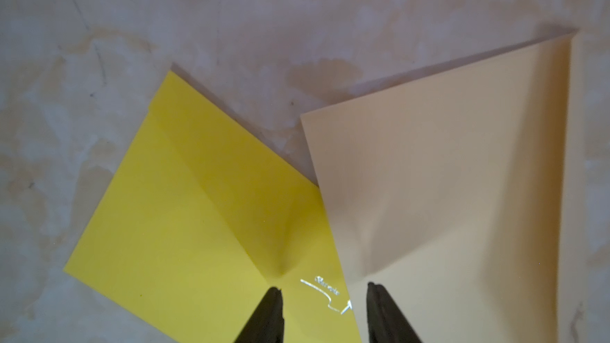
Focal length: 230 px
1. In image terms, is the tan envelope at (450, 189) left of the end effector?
no
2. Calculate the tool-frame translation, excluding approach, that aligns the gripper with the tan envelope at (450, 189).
right 2.2 in and up 1.3 in
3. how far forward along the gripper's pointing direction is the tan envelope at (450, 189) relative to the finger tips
1.0 in
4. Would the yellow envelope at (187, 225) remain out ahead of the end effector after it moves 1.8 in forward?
no
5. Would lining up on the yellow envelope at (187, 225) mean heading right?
no
